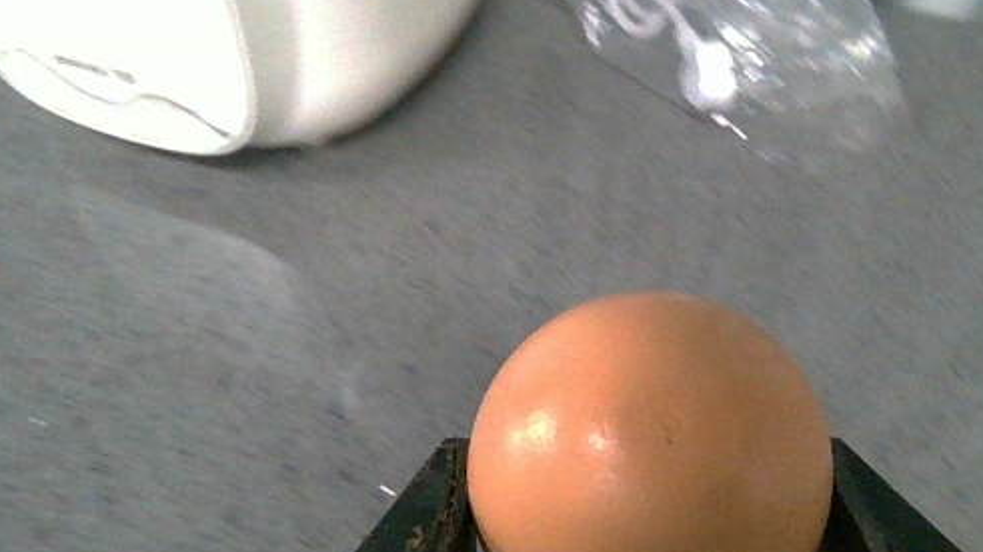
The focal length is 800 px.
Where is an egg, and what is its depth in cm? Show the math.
Pixel: (651, 453)
Opposite edges: (469, 473), (829, 473)
Size in the image = 829 - 469 = 360 px
Actual size: about 4.0 cm
Depth = focal length * actual size / size in the image = 800 * 4.0 / 360 = 8.9 cm
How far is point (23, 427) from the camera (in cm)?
27.6
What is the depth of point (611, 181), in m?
0.370
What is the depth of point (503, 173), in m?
0.371
